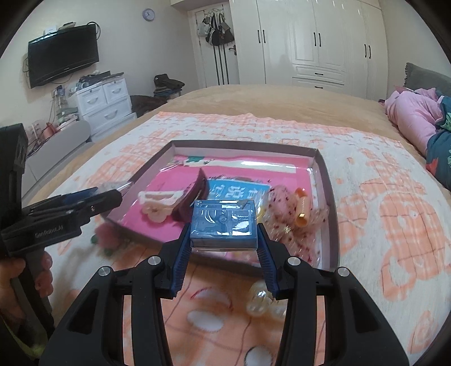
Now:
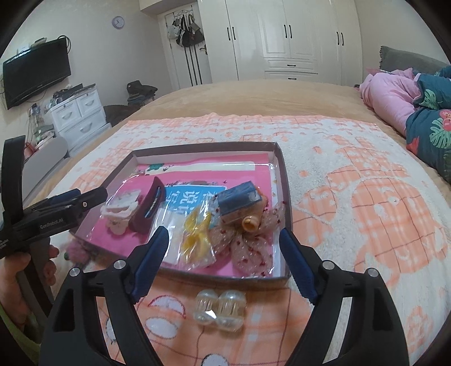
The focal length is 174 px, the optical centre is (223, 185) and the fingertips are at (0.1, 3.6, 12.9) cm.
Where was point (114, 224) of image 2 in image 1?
[155, 211]
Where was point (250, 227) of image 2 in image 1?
[303, 223]
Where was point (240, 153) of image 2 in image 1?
[283, 155]
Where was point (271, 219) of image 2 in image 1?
[316, 218]
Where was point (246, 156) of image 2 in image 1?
[287, 159]
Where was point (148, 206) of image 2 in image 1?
[193, 196]
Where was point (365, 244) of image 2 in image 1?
[390, 249]
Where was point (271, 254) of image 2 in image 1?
[319, 250]
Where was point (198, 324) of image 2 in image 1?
[247, 316]
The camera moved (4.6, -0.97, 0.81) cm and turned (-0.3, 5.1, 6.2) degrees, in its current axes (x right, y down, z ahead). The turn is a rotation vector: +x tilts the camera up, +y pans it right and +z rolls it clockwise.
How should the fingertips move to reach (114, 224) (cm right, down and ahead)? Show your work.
In image 1: (155, 211)
Lens distortion: too large to triangulate
Depth by eye ≈ 21.2 cm
Right of the camera ≈ -15.9 cm
Down from the camera ≈ 5.7 cm
Offset = (right, down, depth) - fingertips = (-15.9, 5.7, 21.2) - (0.1, 3.6, 12.9) = (-16.0, 2.1, 8.3) cm
Between the fingers? no
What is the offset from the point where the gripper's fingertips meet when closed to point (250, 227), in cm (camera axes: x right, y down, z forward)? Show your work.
In image 1: (303, 223)
Lens distortion: too large to triangulate
Depth by eye ≈ 17.0 cm
Right of the camera ≈ 2.7 cm
Down from the camera ≈ 4.3 cm
Offset = (right, down, depth) - fingertips = (2.7, 4.3, 17.0) - (0.1, 3.6, 12.9) = (2.6, 0.7, 4.1) cm
Between the fingers? no
